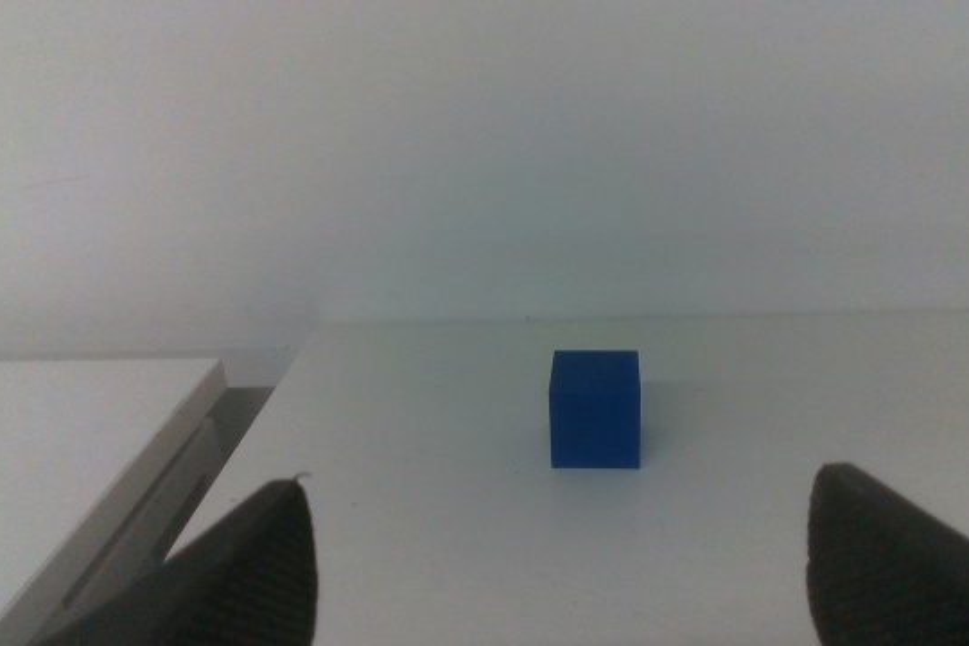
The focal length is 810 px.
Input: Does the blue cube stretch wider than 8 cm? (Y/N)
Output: N.
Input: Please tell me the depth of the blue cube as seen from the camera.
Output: Seen from the camera, the blue cube lies at a depth of 43.6 cm.
